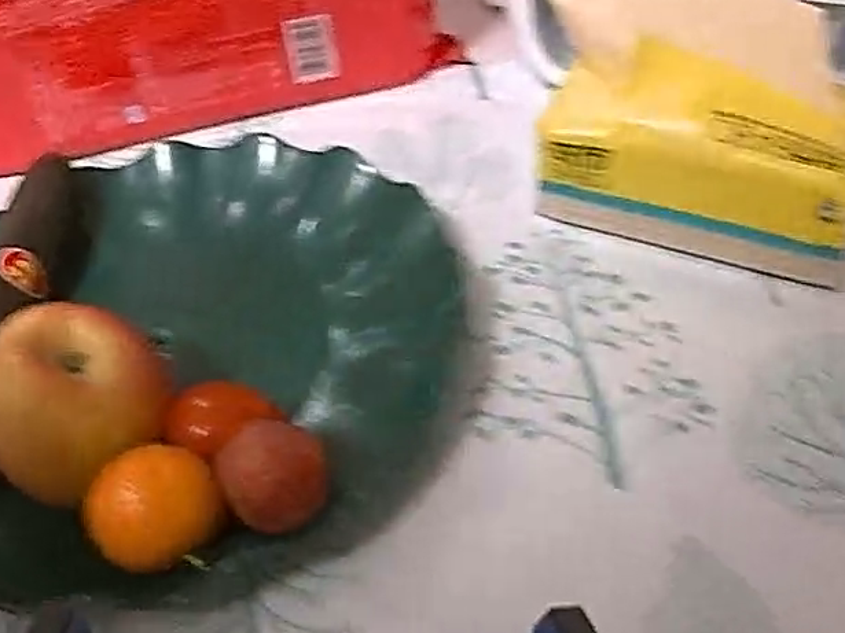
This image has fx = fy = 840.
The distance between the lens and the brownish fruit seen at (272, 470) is 0.24 metres.
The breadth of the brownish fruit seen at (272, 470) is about 0.03 metres.
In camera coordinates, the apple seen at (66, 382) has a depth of 0.24 metres.
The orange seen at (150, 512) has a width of 0.04 metres.
